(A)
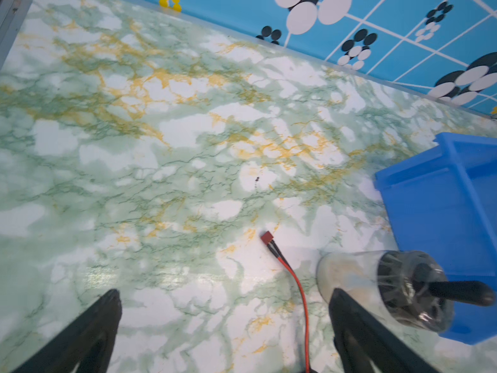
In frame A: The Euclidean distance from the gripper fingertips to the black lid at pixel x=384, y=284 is 19cm.
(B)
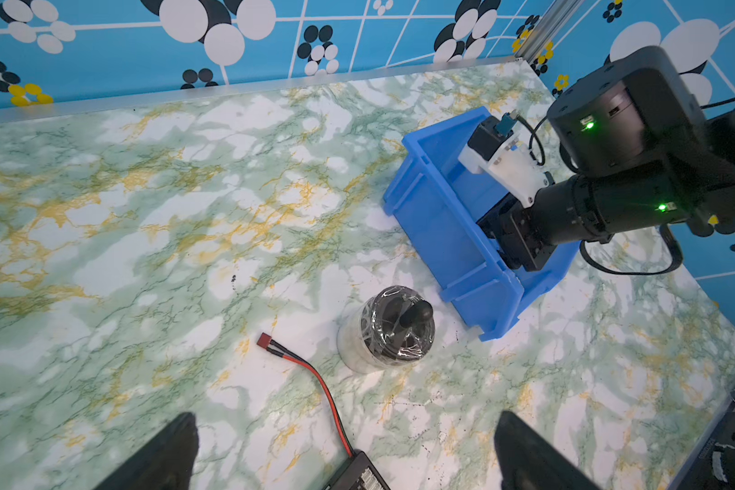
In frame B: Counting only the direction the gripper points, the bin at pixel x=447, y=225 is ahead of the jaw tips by 28cm.
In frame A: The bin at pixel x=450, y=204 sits 36cm from the gripper's fingertips.
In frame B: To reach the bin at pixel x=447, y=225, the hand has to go right.
